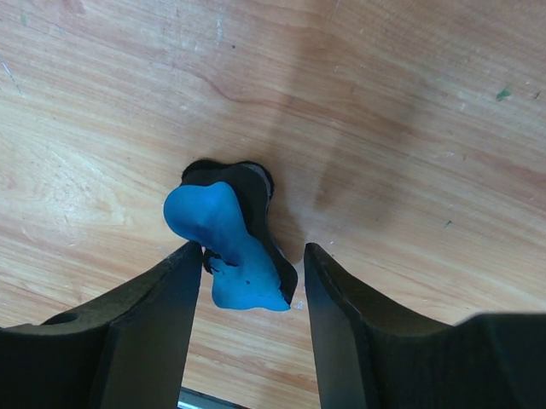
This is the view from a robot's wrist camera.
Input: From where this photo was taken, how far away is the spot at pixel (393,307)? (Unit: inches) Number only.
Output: 3.3
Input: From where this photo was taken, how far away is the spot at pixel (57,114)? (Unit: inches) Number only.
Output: 5.8
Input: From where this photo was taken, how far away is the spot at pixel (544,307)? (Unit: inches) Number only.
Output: 6.6
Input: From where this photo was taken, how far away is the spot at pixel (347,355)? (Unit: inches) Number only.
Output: 2.8
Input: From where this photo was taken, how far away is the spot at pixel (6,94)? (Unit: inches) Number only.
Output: 5.7
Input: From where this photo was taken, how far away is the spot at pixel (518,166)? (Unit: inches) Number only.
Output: 5.1
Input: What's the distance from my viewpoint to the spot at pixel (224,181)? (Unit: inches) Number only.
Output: 5.0
